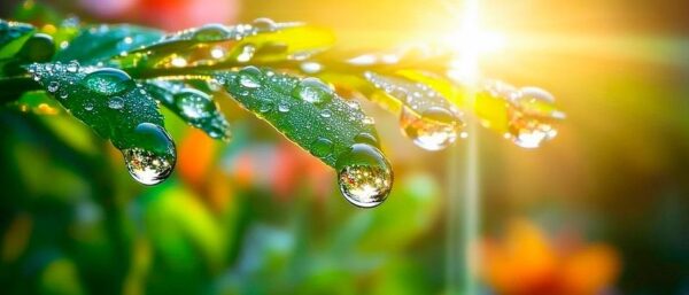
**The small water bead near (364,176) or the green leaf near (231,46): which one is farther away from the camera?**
The green leaf

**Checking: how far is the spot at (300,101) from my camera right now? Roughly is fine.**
117 millimeters

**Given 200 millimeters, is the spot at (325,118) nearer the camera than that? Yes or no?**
Yes

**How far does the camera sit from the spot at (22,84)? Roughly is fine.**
121 millimeters

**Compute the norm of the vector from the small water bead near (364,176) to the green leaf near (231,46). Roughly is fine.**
27 millimeters

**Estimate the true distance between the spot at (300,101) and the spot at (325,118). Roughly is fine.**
3 millimeters

